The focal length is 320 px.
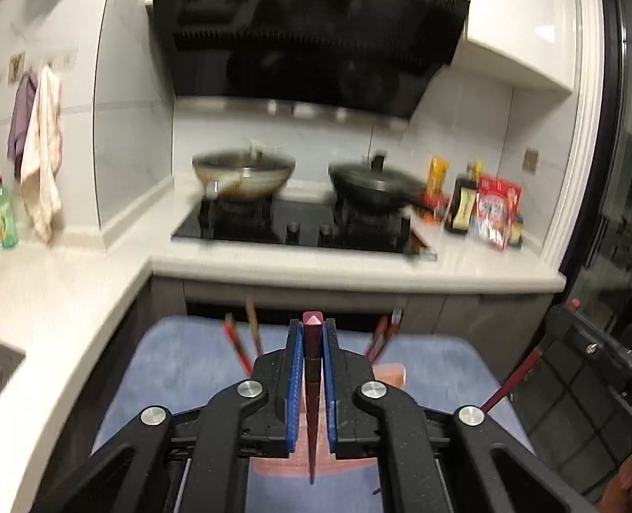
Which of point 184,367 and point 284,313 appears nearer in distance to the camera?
point 184,367

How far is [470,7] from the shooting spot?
61.8 centimetres

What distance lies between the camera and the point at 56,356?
1.183 ft

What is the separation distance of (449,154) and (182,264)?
114.2 cm

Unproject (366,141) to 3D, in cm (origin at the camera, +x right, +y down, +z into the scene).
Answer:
(20.3, -45.7, 118.6)

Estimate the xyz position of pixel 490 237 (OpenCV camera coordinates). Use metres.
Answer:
(0.649, -0.067, 1.046)

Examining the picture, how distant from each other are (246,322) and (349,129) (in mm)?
821

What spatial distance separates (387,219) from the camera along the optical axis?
40.33 inches

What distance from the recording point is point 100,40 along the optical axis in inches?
17.78

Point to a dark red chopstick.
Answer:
(312,405)

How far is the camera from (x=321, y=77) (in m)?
0.937

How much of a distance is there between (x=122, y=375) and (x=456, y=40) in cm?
121.9

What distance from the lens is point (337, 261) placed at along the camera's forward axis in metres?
0.799

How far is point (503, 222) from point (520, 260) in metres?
0.154

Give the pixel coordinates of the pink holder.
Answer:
(389,375)

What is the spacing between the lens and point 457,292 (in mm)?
835

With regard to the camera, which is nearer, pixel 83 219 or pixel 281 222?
pixel 83 219

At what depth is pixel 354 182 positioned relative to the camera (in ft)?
2.906

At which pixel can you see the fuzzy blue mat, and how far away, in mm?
(177, 375), 469 mm

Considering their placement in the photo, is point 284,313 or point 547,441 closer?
point 284,313
